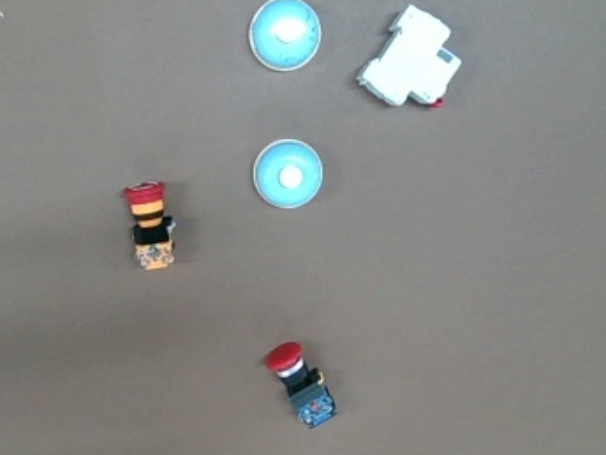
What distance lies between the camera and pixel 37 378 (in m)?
0.653

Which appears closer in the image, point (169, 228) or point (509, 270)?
point (169, 228)

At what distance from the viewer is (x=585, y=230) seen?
0.682 meters

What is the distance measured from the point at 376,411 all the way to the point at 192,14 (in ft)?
1.387

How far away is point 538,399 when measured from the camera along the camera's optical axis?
0.708m

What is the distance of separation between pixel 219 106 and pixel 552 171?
31.9 centimetres

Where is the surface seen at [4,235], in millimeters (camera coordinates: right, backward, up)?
(-286, -625, -7)

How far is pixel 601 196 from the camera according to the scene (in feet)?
2.222

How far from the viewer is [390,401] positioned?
0.693 metres

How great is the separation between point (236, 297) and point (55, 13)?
31.2cm

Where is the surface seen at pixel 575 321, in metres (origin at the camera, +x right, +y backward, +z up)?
(0.265, -0.697, -0.093)

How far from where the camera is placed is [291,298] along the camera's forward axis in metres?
0.665

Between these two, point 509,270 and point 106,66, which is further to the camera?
point 509,270

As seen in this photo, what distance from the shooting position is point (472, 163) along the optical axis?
0.660 m

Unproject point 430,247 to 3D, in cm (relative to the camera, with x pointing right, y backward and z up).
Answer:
(12.0, -67.0, -1.9)

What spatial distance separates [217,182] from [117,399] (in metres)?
0.240

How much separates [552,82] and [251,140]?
0.926 feet

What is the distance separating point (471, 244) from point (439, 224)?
0.120 feet

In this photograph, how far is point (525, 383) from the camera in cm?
70.4

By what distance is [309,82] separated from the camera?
0.632 m
